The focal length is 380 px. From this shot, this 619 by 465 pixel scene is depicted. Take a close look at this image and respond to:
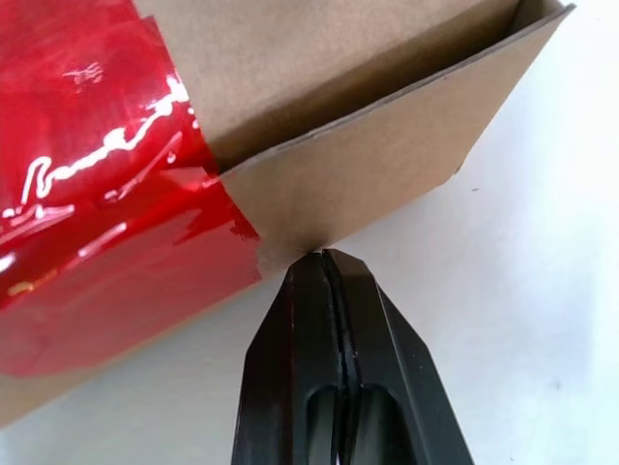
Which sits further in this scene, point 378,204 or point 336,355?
point 378,204

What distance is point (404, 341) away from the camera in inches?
2.54

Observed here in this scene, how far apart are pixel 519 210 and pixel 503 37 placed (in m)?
0.059

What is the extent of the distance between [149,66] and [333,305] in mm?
48

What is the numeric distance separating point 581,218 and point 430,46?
0.260 feet

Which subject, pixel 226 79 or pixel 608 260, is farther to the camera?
pixel 608 260

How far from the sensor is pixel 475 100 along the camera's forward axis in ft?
0.222

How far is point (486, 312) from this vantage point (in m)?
0.102

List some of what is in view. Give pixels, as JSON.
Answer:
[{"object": "tape", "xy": [87, 174]}]

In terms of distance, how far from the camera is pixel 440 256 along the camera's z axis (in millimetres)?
105

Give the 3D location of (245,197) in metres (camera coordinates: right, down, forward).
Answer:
(-0.009, -0.005, 0.060)

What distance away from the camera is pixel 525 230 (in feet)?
0.350

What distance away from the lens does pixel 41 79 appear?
0.184 feet

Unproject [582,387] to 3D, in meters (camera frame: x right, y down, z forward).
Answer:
(0.071, 0.039, 0.095)

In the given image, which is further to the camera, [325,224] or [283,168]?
[325,224]

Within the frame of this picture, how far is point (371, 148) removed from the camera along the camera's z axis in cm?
6.5

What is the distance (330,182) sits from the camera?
0.067 meters

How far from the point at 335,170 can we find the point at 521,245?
2.80 inches
